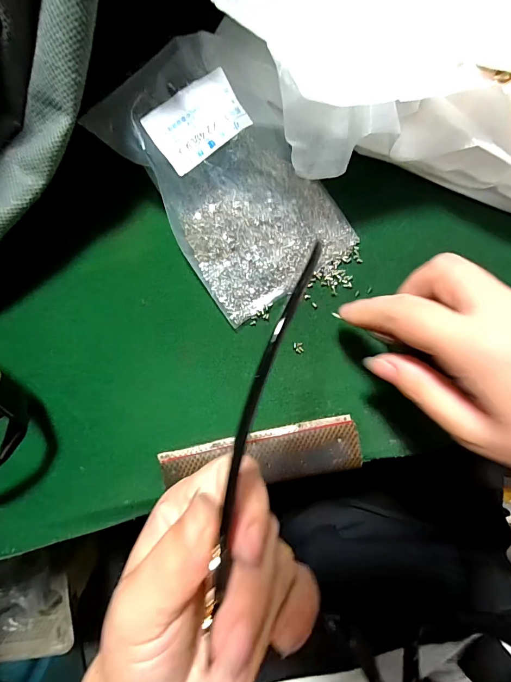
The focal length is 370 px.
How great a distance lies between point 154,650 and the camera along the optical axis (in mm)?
119

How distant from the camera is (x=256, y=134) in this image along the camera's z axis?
0.214m

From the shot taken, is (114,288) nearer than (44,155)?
No

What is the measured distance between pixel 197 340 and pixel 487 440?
0.153m

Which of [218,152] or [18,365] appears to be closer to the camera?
[218,152]

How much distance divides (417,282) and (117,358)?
0.170 meters

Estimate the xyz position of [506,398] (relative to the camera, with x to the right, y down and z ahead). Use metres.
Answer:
(0.093, 0.022, 0.137)

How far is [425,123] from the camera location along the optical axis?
0.648ft

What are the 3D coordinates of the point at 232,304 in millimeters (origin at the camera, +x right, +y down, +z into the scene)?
(-14, -22, 217)

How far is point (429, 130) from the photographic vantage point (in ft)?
0.647

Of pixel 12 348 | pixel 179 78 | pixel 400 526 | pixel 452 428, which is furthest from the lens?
pixel 400 526

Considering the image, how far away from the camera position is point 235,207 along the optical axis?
8.30 inches

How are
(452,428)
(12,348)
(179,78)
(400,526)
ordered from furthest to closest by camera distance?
(400,526)
(12,348)
(179,78)
(452,428)

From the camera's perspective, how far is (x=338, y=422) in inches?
8.76

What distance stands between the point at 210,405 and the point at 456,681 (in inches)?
9.77

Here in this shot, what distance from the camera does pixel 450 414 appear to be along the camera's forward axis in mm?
158

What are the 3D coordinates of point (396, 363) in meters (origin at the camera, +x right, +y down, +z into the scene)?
(0.067, 0.011, 0.176)

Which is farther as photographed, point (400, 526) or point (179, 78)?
point (400, 526)

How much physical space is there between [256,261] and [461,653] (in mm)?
298

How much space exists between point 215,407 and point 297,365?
0.182 ft

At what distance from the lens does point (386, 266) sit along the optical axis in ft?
0.729

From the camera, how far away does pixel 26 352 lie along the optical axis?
214 millimetres

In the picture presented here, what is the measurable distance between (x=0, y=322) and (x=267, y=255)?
0.524 feet
